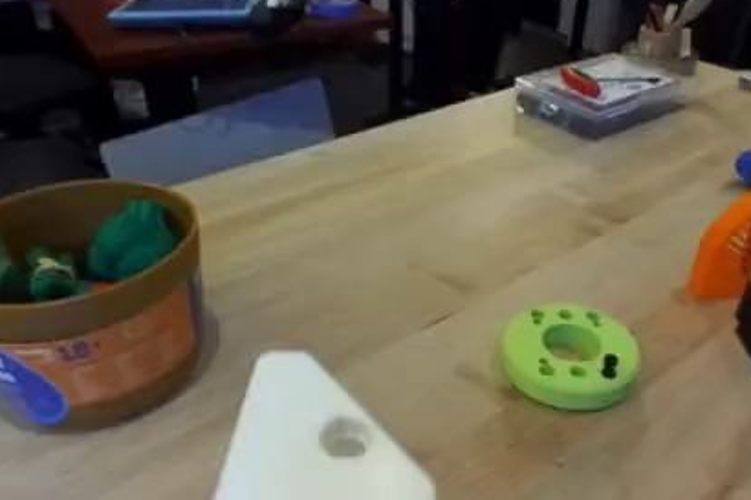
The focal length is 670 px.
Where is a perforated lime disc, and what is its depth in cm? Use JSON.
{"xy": [568, 347], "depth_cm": 45.7}
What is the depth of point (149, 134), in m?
1.511
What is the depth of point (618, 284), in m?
0.526
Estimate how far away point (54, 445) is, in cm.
37.7
